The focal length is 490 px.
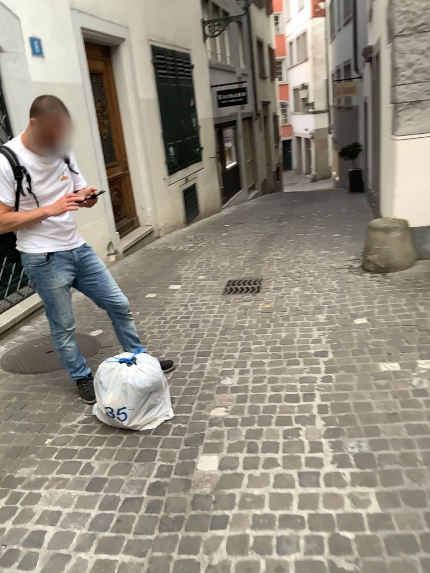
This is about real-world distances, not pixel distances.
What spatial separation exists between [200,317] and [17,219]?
193cm

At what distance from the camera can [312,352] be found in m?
3.20

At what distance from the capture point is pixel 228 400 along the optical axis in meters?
2.78

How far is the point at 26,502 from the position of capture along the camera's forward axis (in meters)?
2.14

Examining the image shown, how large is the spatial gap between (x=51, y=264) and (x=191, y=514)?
146 cm

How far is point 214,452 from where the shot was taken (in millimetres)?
2332

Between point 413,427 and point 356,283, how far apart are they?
223 centimetres

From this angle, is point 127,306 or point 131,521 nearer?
point 131,521

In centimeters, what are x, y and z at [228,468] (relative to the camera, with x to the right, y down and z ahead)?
(6, 83, 221)

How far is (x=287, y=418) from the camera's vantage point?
252 cm

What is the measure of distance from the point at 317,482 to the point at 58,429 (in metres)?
1.43

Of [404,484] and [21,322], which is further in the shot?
[21,322]

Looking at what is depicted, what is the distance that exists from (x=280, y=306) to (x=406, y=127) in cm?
203

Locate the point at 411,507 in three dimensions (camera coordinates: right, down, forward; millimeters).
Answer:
(744, 838, 1842)

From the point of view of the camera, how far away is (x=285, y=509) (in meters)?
1.92

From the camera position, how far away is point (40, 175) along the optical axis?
2.52 meters

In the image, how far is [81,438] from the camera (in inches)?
101

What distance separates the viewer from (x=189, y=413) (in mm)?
2692

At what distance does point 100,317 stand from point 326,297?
6.47 feet

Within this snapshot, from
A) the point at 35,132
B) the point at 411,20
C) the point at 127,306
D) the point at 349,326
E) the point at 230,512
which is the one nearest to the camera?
the point at 230,512

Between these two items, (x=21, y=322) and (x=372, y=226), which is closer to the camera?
(x=21, y=322)

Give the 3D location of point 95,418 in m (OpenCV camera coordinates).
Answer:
(-0.67, 0.73, 2.71)

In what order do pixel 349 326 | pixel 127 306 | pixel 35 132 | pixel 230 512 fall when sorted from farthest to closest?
1. pixel 349 326
2. pixel 127 306
3. pixel 35 132
4. pixel 230 512
